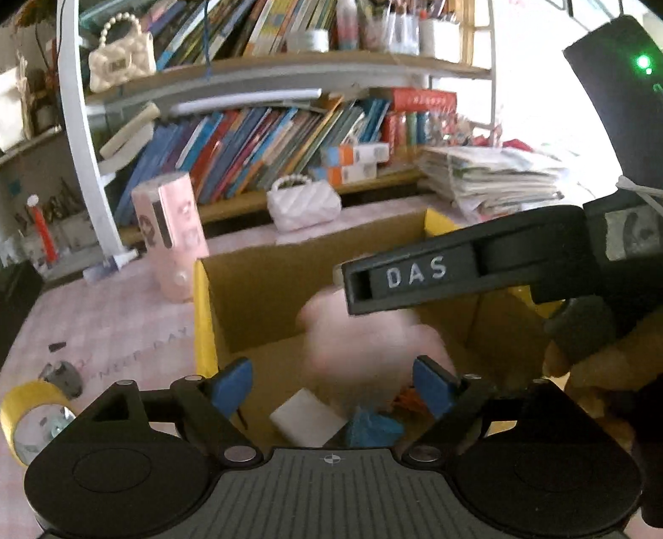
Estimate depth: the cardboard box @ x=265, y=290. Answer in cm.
Approx. 29.4 centimetres.
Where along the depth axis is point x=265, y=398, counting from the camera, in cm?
Approx. 27.0 centimetres.
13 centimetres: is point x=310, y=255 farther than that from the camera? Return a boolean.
True
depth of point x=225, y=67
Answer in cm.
Approx. 46.3 centimetres.
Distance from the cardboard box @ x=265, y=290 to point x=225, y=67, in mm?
Approx. 441 millimetres.
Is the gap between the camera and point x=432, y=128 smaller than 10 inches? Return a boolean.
False
